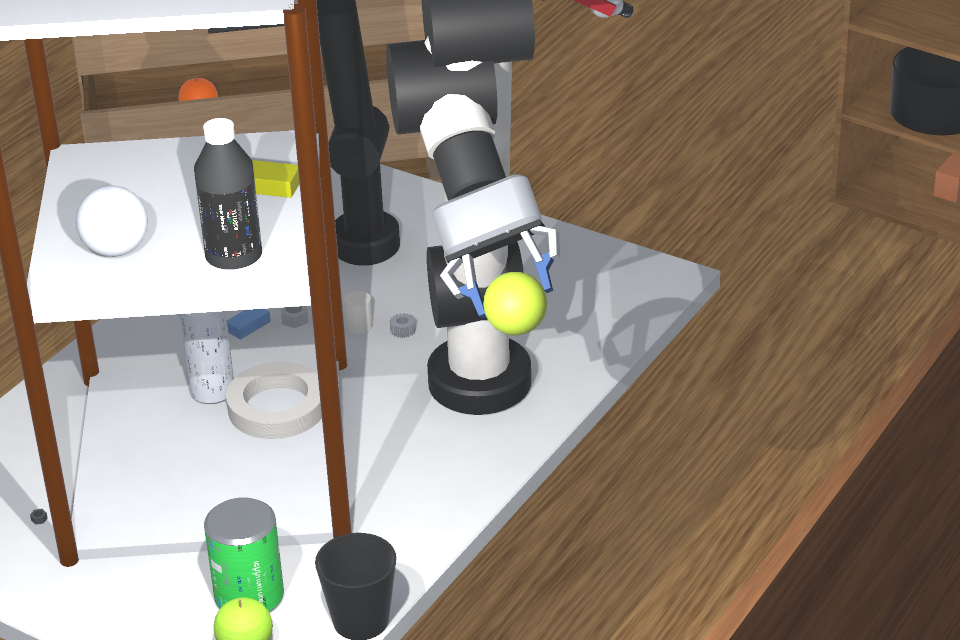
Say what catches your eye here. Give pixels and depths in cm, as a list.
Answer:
- bottle (227, 199): 215.6 cm
- cylinder (358, 312): 265.3 cm

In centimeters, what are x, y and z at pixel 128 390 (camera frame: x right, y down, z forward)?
(-41.8, 8.4, 257.1)

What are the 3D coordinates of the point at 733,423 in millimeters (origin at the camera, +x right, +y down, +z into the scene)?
(408, 166, 3476)

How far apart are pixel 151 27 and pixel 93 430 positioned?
2.227 feet

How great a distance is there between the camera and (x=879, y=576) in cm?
240.7

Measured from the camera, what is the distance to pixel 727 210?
156.63 inches

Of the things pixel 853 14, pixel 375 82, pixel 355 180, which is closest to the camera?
pixel 355 180

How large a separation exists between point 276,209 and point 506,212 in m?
0.281

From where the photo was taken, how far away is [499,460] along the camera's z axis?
2.467 meters

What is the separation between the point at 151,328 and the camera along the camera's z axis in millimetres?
2695

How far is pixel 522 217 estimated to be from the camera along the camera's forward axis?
2147 mm

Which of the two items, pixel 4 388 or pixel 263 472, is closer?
pixel 263 472

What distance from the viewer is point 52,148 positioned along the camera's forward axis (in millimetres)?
2406

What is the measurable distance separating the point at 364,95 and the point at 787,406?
3.717ft

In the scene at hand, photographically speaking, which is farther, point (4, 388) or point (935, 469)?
point (4, 388)

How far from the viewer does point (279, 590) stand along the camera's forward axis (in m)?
2.275

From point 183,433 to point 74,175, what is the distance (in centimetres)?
33.6

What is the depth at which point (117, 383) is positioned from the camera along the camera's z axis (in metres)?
2.582
